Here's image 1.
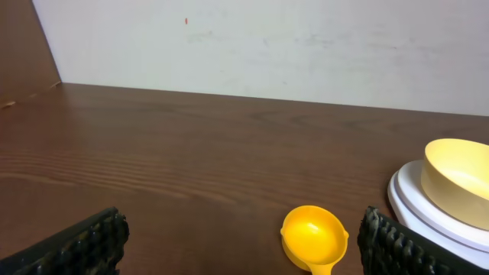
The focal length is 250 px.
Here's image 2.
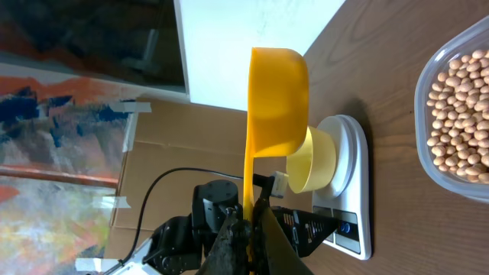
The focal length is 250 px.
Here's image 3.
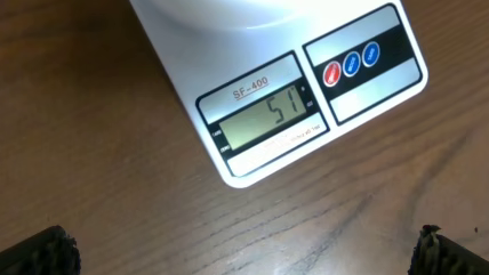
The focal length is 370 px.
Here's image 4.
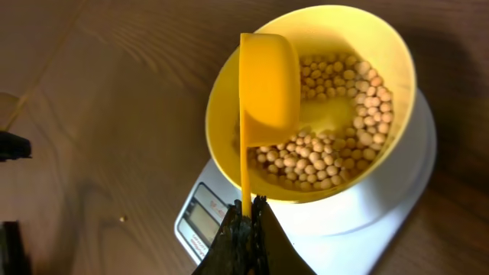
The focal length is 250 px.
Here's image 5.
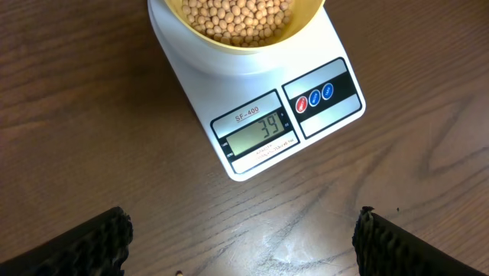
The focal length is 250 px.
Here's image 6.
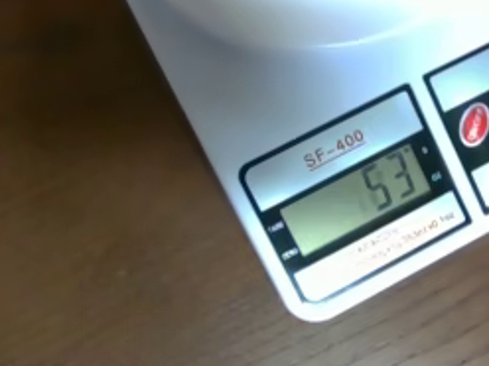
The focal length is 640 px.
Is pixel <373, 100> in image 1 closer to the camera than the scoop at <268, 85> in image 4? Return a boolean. false
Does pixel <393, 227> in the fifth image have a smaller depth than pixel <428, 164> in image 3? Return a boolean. true
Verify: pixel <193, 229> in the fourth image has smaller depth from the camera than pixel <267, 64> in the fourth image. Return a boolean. false
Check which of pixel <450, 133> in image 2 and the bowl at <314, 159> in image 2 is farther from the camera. the bowl at <314, 159> in image 2
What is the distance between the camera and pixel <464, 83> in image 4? about 6.6 in
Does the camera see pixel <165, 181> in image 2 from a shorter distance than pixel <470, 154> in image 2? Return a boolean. false
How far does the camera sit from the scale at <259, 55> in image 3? about 8.6 in
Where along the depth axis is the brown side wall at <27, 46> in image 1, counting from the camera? about 21.2 in
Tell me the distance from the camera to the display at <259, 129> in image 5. about 8.9 in
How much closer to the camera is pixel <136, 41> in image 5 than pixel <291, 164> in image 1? 6.2 in
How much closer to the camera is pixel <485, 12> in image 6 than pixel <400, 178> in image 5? 1.7 in
